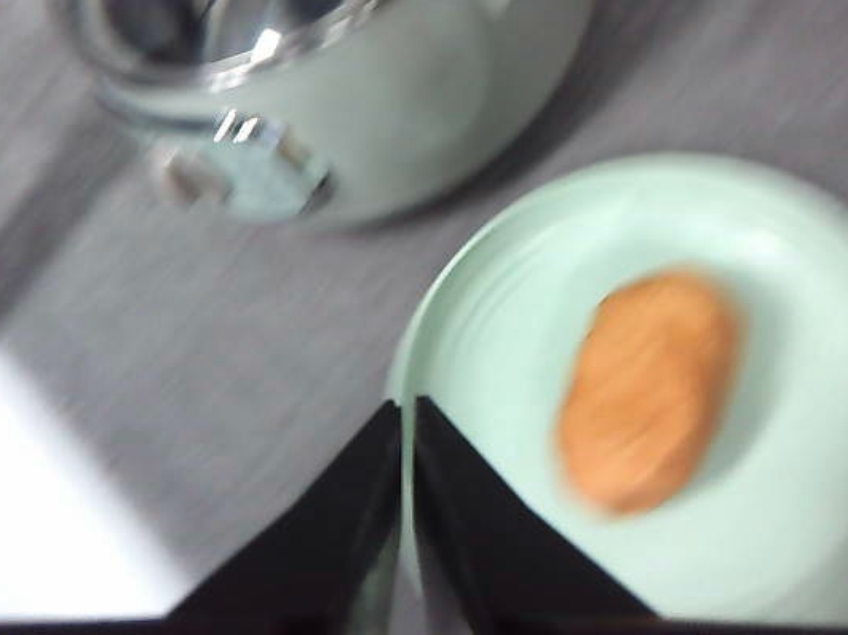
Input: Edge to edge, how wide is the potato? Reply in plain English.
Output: 2.3 inches or so.
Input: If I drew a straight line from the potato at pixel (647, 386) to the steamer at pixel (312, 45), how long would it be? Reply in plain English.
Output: I get 6.7 inches.
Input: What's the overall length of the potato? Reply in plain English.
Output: 3.9 inches, roughly.
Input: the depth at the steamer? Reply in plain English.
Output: Depth: 10.5 inches.
